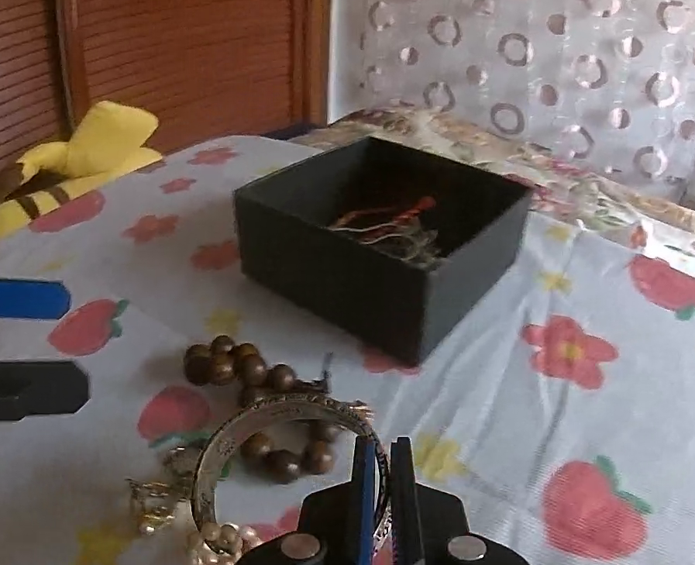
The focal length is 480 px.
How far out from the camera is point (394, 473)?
10.0cm

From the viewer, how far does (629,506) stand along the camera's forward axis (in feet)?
0.51

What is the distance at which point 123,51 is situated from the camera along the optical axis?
31.82 inches

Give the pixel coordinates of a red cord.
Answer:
[393, 224]

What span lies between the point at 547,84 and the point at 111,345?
2004mm

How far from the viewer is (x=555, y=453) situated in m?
0.18

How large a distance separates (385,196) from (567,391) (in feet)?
0.61

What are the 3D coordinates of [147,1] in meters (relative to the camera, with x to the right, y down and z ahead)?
(-0.416, -0.587, 0.798)

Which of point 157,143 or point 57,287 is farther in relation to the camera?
point 157,143

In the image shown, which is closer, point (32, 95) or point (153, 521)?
point (153, 521)

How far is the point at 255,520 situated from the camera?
160 millimetres

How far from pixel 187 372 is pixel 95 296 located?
0.12 m

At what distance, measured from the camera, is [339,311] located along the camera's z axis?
24.2cm

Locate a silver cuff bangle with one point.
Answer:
[267, 418]

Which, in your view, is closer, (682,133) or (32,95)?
(32,95)

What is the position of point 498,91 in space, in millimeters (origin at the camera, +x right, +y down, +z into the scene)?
(640, -852, 1900)

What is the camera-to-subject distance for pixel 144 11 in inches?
31.69

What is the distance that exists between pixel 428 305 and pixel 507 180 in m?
0.12

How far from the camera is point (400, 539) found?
7.8 cm
